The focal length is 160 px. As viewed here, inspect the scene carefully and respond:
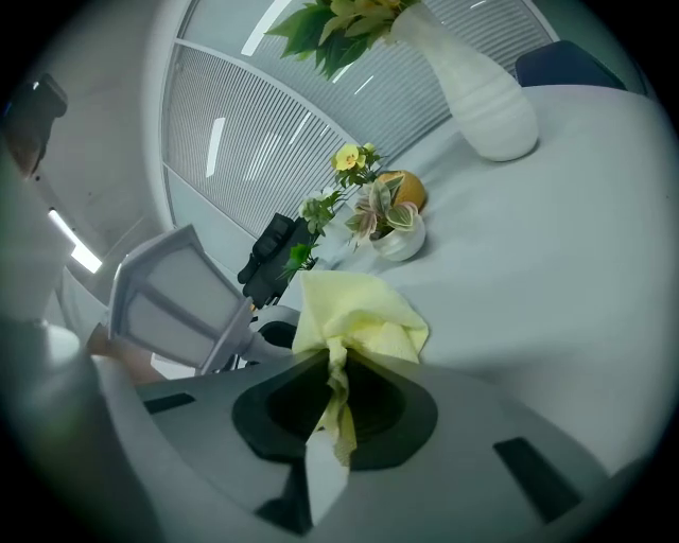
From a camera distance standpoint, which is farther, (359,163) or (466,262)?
(359,163)

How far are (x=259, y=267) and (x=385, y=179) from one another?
57.16 inches

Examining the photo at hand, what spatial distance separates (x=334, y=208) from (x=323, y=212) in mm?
45

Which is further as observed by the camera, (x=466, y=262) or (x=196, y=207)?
(x=196, y=207)

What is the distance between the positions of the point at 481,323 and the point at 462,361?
2.7 centimetres

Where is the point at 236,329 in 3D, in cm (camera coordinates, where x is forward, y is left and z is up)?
(7.2, 5.3, -3.1)

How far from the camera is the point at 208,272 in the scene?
2.90 inches

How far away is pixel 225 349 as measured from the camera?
66 millimetres

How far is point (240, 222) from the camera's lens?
1.246m

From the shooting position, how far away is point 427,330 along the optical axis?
0.112 m

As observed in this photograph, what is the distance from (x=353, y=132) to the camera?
0.584 meters

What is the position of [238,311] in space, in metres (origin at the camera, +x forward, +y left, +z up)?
(0.079, 0.055, -0.023)

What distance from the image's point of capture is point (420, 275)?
0.147 meters

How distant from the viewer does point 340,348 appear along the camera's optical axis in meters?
0.101

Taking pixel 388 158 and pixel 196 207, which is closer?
pixel 388 158

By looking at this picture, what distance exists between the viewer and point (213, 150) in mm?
775

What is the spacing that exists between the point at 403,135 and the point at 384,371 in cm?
81.6

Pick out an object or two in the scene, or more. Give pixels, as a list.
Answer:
- pale yellow cloth (354, 314)
